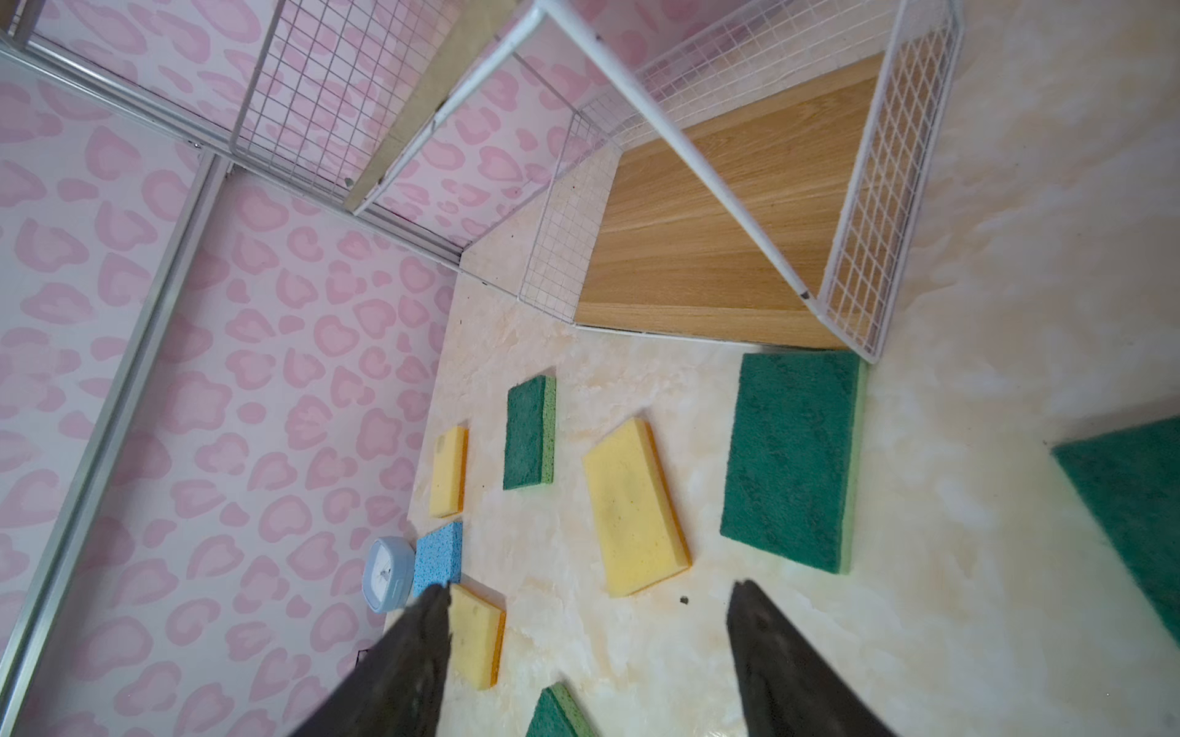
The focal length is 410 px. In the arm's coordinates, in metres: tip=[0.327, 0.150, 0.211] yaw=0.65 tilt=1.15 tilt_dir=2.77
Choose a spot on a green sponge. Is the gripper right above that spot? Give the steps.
Green sponge: pixel (801, 390)
Where the gripper would land: (876, 583)
Offset right in the image ≈ -0.009 m
Offset up in the image ≈ 0.099 m
Image right, in the arm's axes = (cos(yaw), sin(yaw)) = (cos(0.65), sin(0.65)) = (0.796, 0.605)
Image up, in the arm's axes = (-sin(yaw), cos(yaw)) = (-0.605, 0.796)
Move = offset right × image right + offset up × image up = -0.009 × (0.796, 0.605) + 0.099 × (-0.605, 0.796) = (-0.067, 0.073) m
Goal = tip + move = (0.327, 0.150) + (-0.067, 0.073) = (0.260, 0.223) m
Length of the move = √((-0.067)² + 0.073²) = 0.099 m
Lined up (within 0.02 m)? 0.099 ≥ 0.02, so no
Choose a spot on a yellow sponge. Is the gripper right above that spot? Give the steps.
Yellow sponge: pixel (641, 541)
Where the gripper would land: (876, 583)
Offset right in the image ≈ -0.142 m
Offset up in the image ≈ 0.024 m
Image right, in the arm's axes = (cos(yaw), sin(yaw)) = (cos(0.65), sin(0.65)) = (0.796, 0.605)
Image up, in the arm's axes = (-sin(yaw), cos(yaw)) = (-0.605, 0.796)
Move = offset right × image right + offset up × image up = -0.142 × (0.796, 0.605) + 0.024 × (-0.605, 0.796) = (-0.128, -0.067) m
Goal = tip + move = (0.327, 0.150) + (-0.128, -0.067) = (0.199, 0.083) m
Length of the move = √((-0.128)² + (-0.067)²) = 0.144 m
Lined up (within 0.02 m)? 0.144 ≥ 0.02, so no
